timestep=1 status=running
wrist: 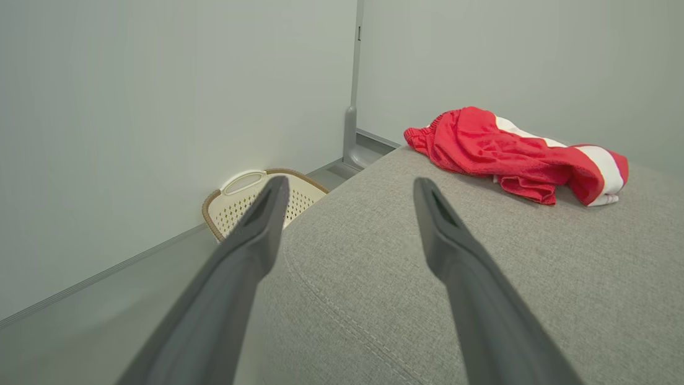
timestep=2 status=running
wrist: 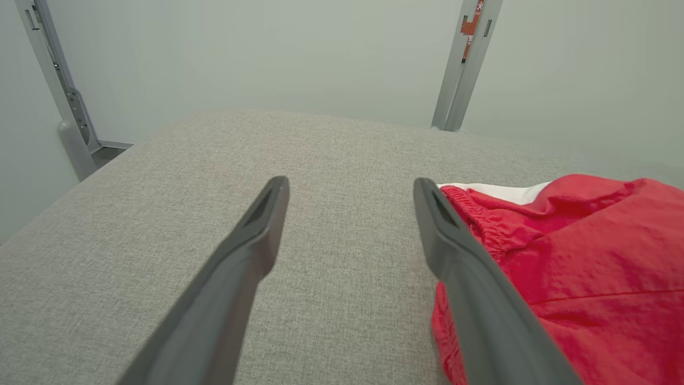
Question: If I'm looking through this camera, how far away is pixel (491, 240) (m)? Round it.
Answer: Maybe 0.21 m.

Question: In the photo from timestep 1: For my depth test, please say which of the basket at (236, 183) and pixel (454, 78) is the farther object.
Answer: Pixel (454, 78), it's more distant.

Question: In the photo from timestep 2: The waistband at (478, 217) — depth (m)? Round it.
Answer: Looks like 0.23 m.

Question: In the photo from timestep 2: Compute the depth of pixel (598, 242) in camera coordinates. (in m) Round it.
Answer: Looks like 0.20 m.

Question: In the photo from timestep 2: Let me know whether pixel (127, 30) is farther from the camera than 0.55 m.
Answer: yep

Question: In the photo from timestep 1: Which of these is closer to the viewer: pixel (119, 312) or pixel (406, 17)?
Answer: Pixel (119, 312) is nearer.

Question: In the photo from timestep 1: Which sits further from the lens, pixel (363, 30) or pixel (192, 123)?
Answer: Pixel (363, 30), I'd say.

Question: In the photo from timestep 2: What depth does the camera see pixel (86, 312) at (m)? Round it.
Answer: Around 0.19 m.

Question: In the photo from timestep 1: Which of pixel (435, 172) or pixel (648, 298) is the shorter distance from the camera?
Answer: It looks like pixel (648, 298) is nearer.

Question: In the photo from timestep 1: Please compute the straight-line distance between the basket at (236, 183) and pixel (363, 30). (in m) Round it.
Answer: I get 0.66 m.

